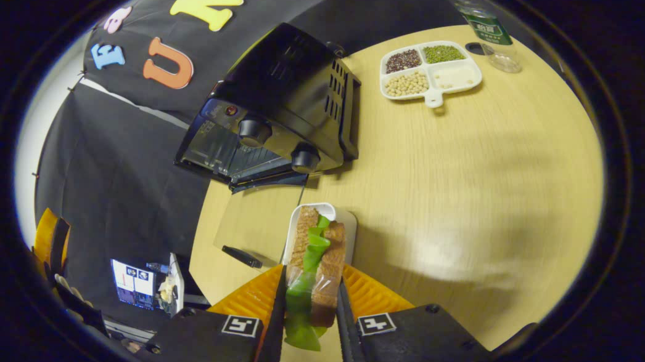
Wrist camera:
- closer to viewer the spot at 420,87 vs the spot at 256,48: the spot at 256,48
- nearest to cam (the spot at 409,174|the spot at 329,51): the spot at 409,174
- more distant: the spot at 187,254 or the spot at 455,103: the spot at 187,254
